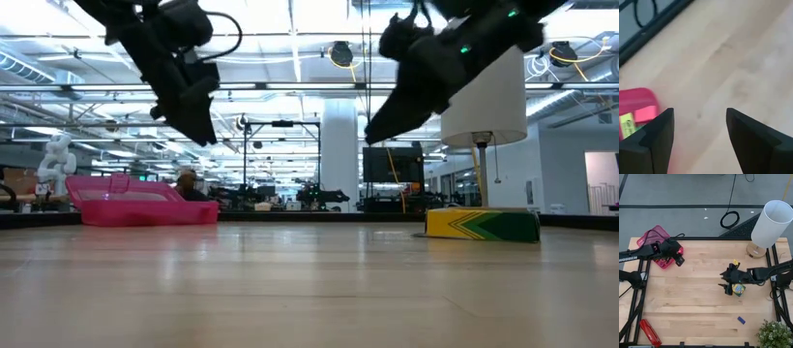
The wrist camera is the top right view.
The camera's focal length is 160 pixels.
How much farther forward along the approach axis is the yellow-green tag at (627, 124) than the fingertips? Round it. About 0.11 m.
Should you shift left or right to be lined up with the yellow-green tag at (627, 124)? Left.
